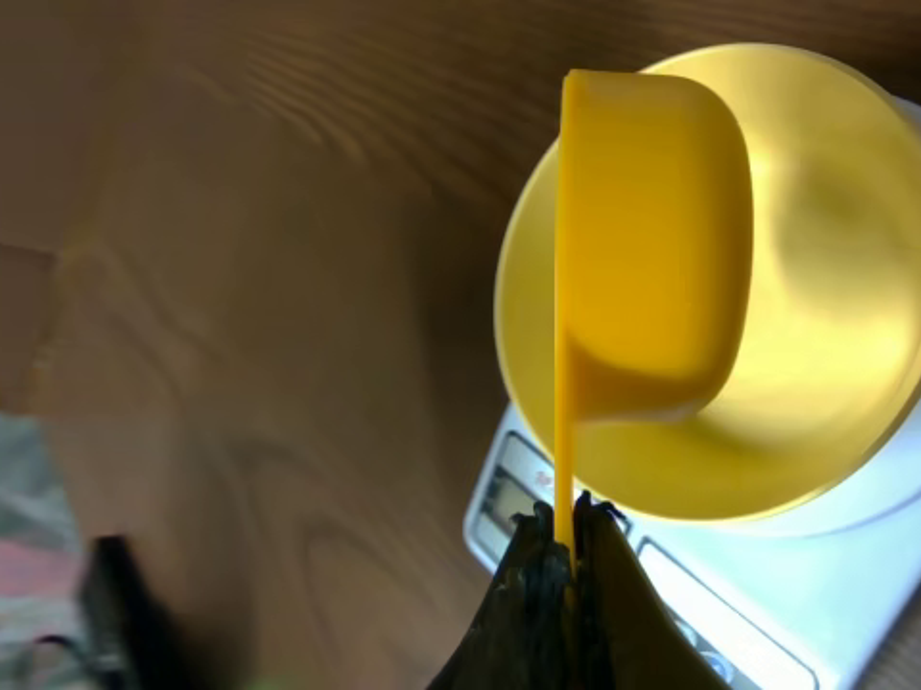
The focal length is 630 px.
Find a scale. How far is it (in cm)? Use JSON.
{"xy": [787, 587], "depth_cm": 18.4}
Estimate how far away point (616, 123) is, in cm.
9.5
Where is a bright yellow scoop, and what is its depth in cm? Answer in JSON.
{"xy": [655, 173], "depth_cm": 9.4}
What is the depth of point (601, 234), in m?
0.09
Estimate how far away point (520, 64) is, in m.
0.32
